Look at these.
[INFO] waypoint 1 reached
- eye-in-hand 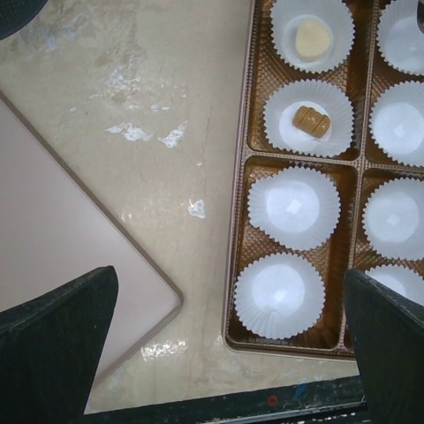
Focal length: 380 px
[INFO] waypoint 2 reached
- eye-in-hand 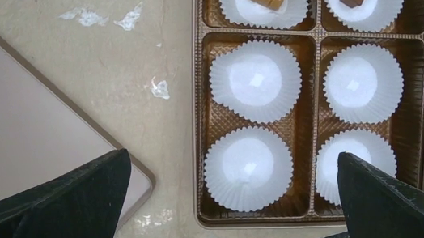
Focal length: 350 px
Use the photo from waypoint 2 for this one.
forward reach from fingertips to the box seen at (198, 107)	10.2 cm
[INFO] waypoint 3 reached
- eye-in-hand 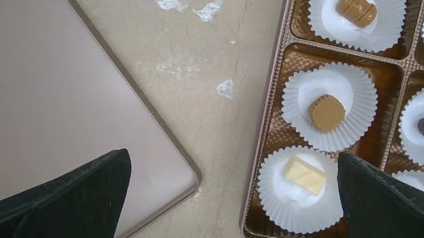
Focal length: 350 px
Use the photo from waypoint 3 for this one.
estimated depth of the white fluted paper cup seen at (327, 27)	29.5 cm
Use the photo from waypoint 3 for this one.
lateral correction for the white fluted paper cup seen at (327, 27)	7.3 cm right
